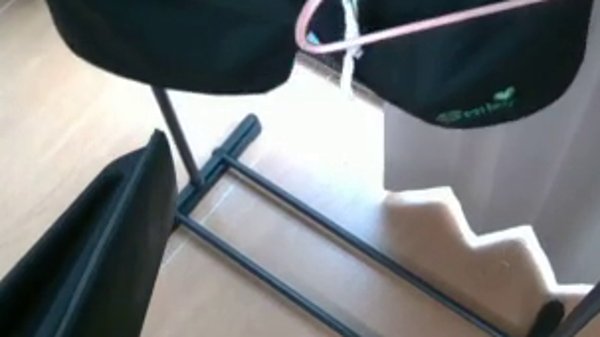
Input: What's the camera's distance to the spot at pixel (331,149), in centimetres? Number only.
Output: 138.4
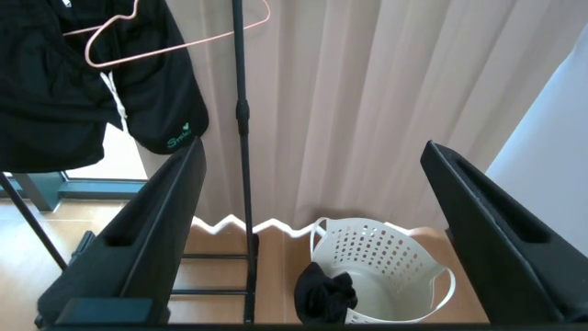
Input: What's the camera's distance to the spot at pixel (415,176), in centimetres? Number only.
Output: 121.8
